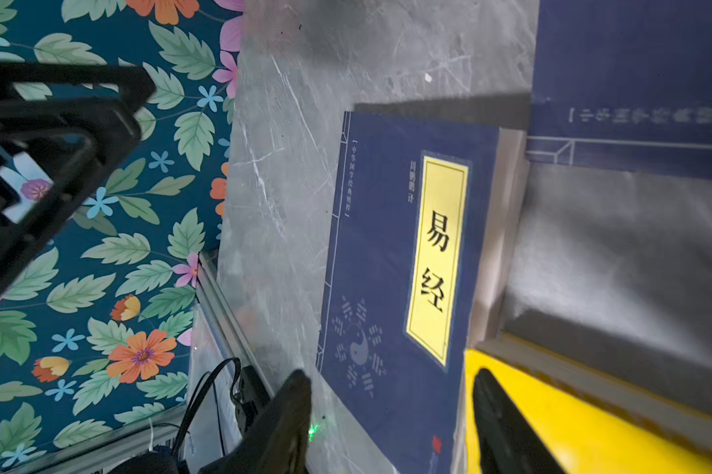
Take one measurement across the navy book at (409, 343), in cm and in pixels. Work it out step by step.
Physical size ≈ 17.8 cm
Edge pixels: (395, 466), (436, 120)
Size in pixels = √((436 - 395)² + (466 - 120)²) = 348 px
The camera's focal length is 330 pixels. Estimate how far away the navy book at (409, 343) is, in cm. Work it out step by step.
Distance from the camera = focal length · physical size / size in pixels = 330 · 17.8 / 348 = 16.9 cm
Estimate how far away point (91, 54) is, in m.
0.369
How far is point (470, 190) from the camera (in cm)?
14.1
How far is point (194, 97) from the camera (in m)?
0.445
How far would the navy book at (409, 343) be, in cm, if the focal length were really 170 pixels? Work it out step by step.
Distance from the camera = focal length · physical size / size in pixels = 170 · 17.8 / 348 = 8.7 cm
